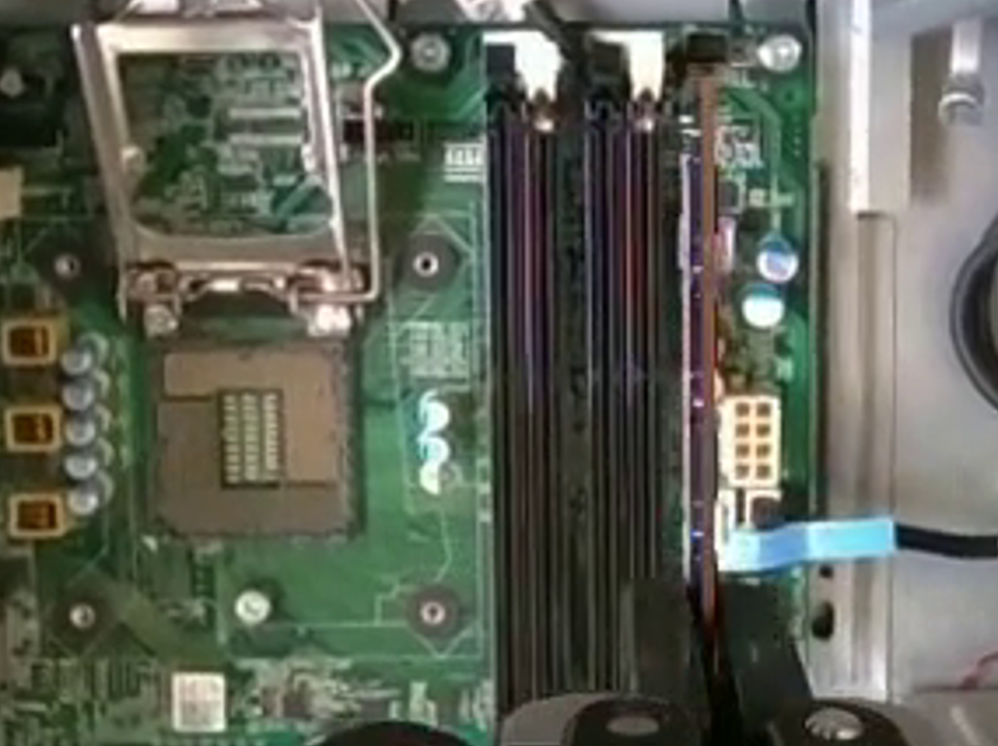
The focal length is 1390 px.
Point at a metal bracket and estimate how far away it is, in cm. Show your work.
Pixel: (320, 267)
Edges: (96, 155), (376, 155)
Apparent span = 376 - 96 = 280 px
Real span ≈ 5.4 cm
Depth = focal length · real span / apparent span = 1390 · 5.4 / 280 = 26.8 cm
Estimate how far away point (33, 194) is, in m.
0.286
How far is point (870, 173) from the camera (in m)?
0.292
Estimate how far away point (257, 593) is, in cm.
29.1
